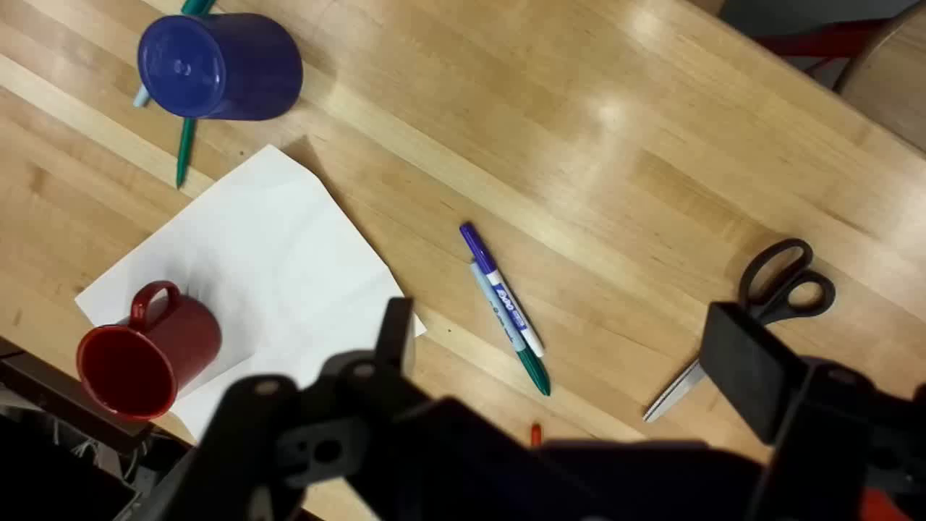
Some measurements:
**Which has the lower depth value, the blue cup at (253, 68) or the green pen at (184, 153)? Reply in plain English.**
Of the green pen at (184, 153) and the blue cup at (253, 68), the one nearer the lens is the blue cup.

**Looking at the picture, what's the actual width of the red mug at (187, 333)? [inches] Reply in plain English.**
The real width of the red mug at (187, 333) is roughly 2.9 in.

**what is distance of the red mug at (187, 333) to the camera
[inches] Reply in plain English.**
The red mug at (187, 333) is at a depth of 18.6 in.

